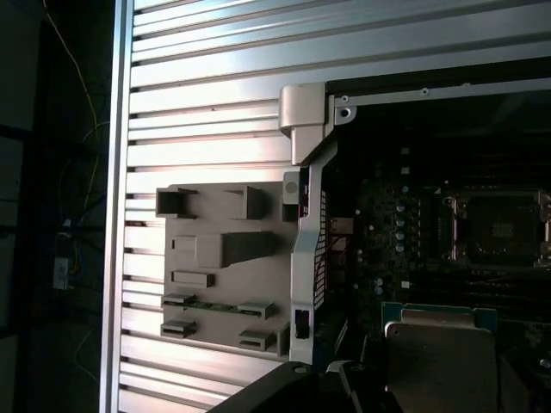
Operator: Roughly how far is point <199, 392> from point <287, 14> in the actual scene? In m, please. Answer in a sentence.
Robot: Measured point to point, point <199, 392> and point <287, 14> are 0.452 m apart.
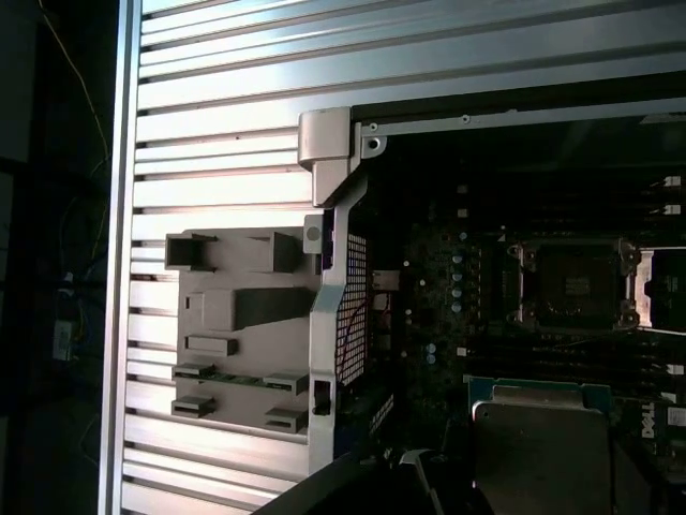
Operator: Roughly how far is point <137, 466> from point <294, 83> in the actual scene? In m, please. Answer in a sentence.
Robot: Measured point to point, point <137, 466> and point <294, 83> are 0.415 m apart.
